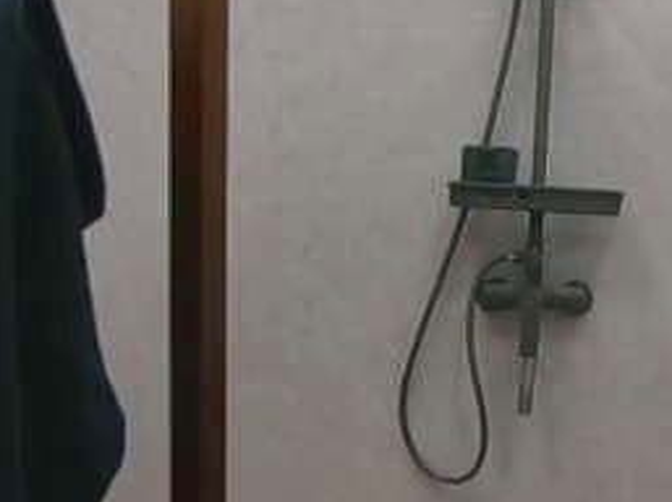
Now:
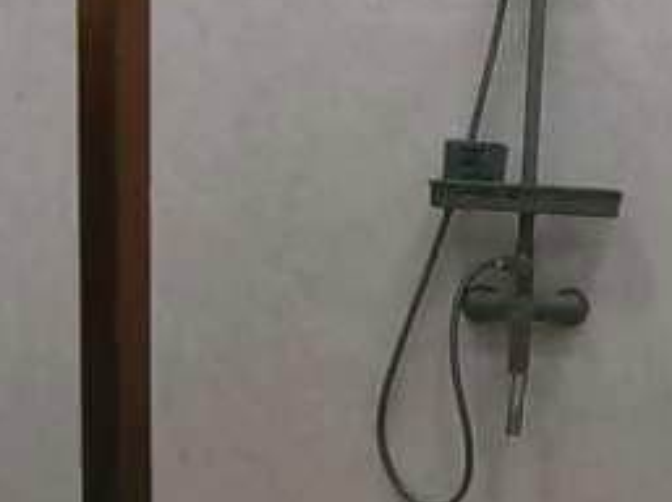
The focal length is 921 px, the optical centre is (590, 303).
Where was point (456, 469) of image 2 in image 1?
[471, 445]
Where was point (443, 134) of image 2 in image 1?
[460, 140]
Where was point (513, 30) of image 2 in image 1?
[524, 44]
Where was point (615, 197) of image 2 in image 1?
[617, 197]
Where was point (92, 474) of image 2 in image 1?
[178, 433]
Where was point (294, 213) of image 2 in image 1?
[324, 212]
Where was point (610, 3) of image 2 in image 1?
[612, 21]
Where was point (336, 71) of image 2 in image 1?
[362, 83]
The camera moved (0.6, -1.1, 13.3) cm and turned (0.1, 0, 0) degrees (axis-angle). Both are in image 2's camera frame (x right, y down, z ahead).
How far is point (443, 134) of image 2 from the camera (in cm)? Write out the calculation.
In image 1: (460, 140)
Lens distortion: small
Corrected for the turn = (460, 140) rotated by (-0.1, 0, 0) degrees = (460, 142)
Shift in x = 460 - 443 = 17 px
Pixels from centre = 460 - 590 = -130 px
Depth = (focal length * move right - pixels from centre * move ahead) / shift = (921 * 0.6 - (-130) * 13.3) / 17 = (552.6 - (-1729)) / 17 = 2281.6 / 17 = 134.2 cm
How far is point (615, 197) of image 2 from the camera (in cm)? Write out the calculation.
In image 1: (617, 197)
Lens distortion: small
Corrected for the turn = (617, 197) rotated by (-0.1, 0, 0) degrees = (617, 199)
Shift in x = 617 - 615 = 2 px, too small to triangulate
Estimated depth ~ 131.0 cm
